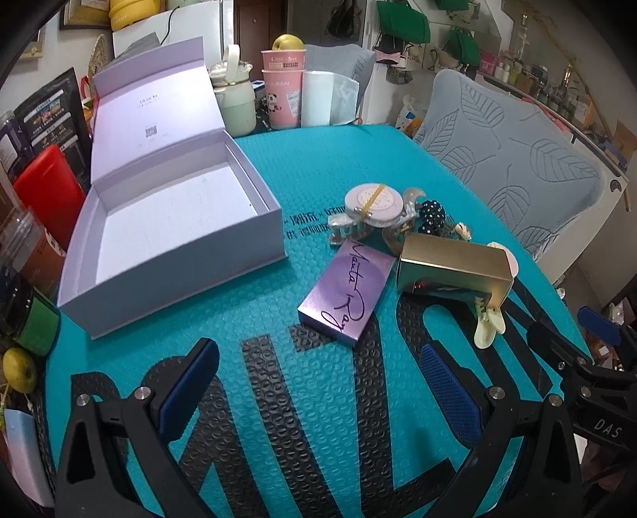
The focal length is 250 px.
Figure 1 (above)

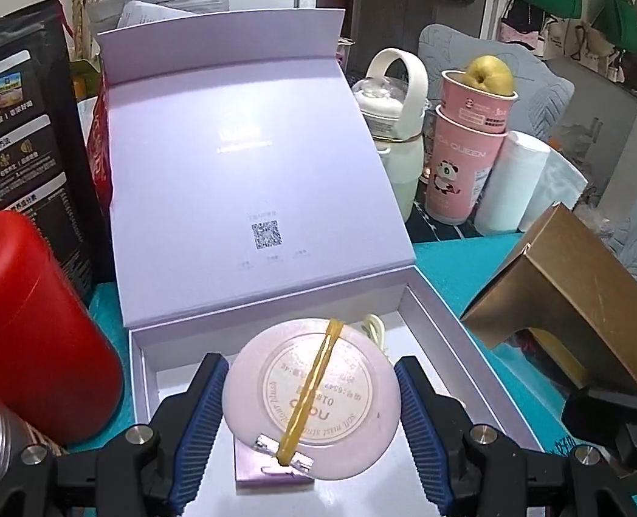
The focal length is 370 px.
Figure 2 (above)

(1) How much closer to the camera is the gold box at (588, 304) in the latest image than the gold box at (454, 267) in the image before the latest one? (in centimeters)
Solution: 9.1
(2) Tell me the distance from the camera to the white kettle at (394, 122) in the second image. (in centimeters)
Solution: 32.1
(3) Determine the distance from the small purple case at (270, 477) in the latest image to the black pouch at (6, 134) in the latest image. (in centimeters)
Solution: 29.4
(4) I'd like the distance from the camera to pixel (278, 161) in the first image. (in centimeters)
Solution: 33.9
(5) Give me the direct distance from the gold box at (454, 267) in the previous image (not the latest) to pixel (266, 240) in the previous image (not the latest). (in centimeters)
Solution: 15.5
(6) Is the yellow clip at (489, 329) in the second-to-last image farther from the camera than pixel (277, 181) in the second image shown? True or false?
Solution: False.
